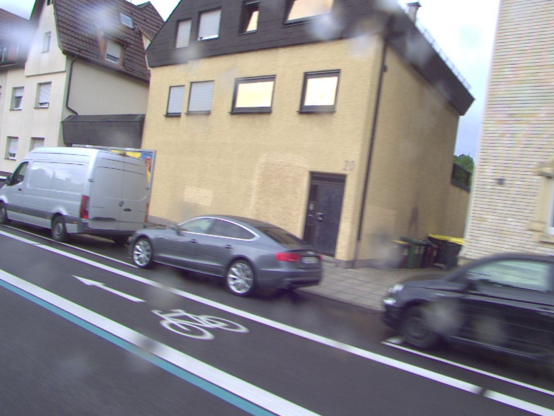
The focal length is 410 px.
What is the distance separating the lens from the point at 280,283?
23.7 feet

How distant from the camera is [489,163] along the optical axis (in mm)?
9524

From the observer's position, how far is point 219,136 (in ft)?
51.4

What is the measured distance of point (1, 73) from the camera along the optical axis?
30.7 meters

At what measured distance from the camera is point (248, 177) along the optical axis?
47.8ft

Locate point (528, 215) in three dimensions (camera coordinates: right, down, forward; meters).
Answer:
(5.83, 0.17, 8.95)

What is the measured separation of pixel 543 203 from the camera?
346 inches

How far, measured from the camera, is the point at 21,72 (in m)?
28.3

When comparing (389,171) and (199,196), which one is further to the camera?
(199,196)

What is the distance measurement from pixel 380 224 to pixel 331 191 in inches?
87.7

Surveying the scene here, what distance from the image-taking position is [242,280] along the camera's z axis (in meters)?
7.51

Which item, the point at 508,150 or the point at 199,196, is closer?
the point at 508,150

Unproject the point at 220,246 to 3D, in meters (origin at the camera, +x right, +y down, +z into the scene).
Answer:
(-1.08, 0.71, 7.89)

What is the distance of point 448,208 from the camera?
1888 centimetres

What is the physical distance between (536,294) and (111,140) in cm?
2003

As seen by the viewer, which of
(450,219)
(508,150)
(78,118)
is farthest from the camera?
(78,118)

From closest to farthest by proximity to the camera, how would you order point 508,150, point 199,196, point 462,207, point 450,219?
point 508,150, point 199,196, point 450,219, point 462,207

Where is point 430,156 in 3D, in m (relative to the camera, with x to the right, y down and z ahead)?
(6.30, -2.04, 16.19)

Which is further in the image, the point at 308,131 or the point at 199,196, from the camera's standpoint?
the point at 199,196

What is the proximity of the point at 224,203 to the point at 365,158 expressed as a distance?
226 inches

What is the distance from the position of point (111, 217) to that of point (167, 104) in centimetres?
840

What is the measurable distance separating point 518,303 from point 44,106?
2790cm

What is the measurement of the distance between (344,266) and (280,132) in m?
4.91
